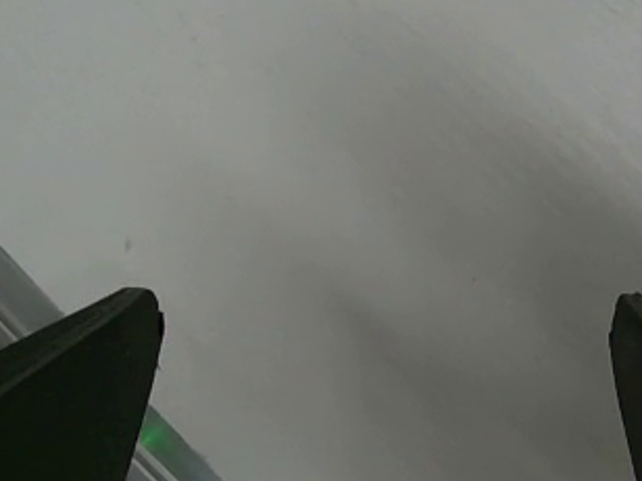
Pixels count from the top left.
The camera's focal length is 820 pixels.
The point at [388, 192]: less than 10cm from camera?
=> No
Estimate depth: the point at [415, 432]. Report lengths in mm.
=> I'd say 275mm.
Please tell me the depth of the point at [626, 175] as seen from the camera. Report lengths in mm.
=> That's 224mm.
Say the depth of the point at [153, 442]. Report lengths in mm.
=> I'd estimate 356mm.
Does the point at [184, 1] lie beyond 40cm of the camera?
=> No
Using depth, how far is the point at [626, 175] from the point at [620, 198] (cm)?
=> approx 0.7cm
